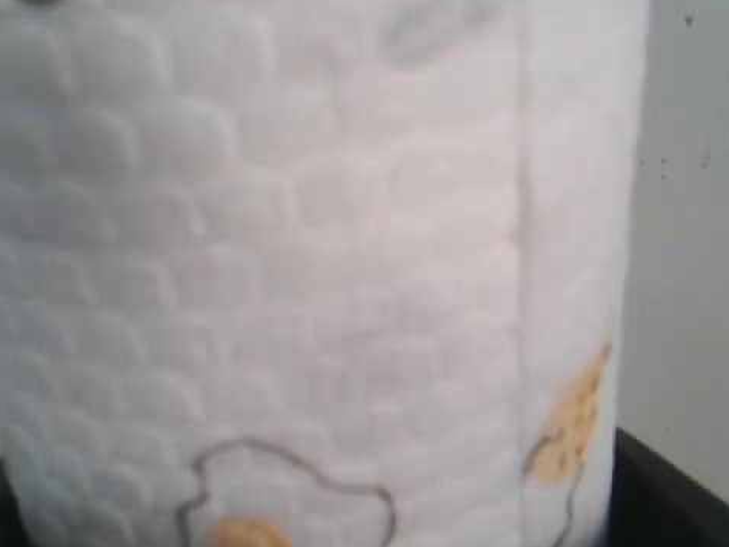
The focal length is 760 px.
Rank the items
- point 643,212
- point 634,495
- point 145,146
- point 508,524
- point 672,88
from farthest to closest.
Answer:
point 643,212
point 672,88
point 634,495
point 508,524
point 145,146

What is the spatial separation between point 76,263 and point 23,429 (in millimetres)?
22

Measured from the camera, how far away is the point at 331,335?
6.2cm

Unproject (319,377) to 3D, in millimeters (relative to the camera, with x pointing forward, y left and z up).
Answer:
(63, 4, -9)

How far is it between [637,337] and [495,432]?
383mm

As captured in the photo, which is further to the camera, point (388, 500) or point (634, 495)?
point (634, 495)

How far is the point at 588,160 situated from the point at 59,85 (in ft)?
0.141

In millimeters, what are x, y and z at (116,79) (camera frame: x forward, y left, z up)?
(53, 17, 14)

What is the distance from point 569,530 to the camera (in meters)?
0.084

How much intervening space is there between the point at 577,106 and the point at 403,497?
3.8cm

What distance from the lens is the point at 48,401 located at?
0.223 feet

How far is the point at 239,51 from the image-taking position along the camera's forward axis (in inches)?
2.07

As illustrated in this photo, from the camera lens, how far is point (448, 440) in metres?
0.069

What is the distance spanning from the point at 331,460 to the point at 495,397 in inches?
0.63

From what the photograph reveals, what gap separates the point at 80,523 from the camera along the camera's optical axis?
0.075 meters

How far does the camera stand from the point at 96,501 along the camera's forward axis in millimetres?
72

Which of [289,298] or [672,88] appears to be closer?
[289,298]

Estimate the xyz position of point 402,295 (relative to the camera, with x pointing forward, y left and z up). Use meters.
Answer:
(0.062, -0.003, -0.002)

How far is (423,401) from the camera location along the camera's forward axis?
2.62 inches

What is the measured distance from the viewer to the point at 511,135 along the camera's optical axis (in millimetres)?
60

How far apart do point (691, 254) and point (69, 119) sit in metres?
0.380

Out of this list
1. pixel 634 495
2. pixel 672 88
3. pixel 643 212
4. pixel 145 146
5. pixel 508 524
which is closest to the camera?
pixel 145 146

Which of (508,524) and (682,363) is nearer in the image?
(508,524)
